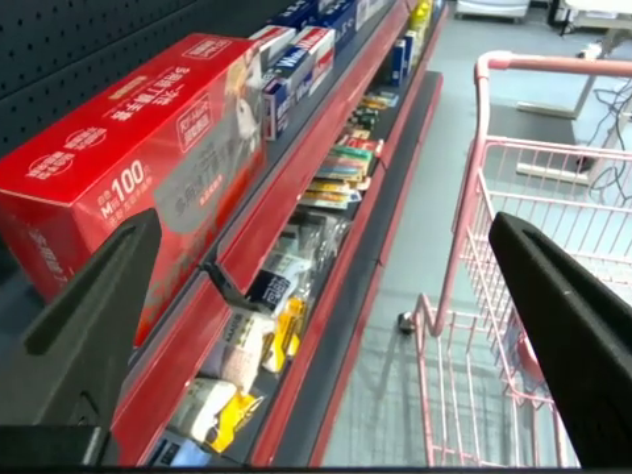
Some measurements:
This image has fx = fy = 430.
Is the spot at pixel (184, 25) or the spot at pixel (173, 254) the nearer one?
A: the spot at pixel (173, 254) B: the spot at pixel (184, 25)

A

Quick one: depth of the spot at pixel (260, 331)?
A: 118.1 cm B: 68.2 cm

B

I need to know if the spot at pixel (332, 183) is closer than 200 cm to the camera.
A: Yes B: No

A

Camera-to-spot at pixel (421, 377) range?
A: 76.3 cm B: 51.5 cm C: 34.8 cm D: 112.9 cm

D

Which is nearer to us in this shot, the spot at pixel (450, 174) or the spot at pixel (287, 278)?
A: the spot at pixel (287, 278) B: the spot at pixel (450, 174)

A

Length of the straight line joining the spot at pixel (173, 254) and the spot at pixel (421, 377)?
A: 98.3 cm B: 45.4 cm C: 212.7 cm D: 460.3 cm

A

Estimate the real-world distance between the spot at pixel (450, 174) and the spot at pixel (332, 183).
A: 101.8 cm B: 157.2 cm C: 242.6 cm D: 374.6 cm

A

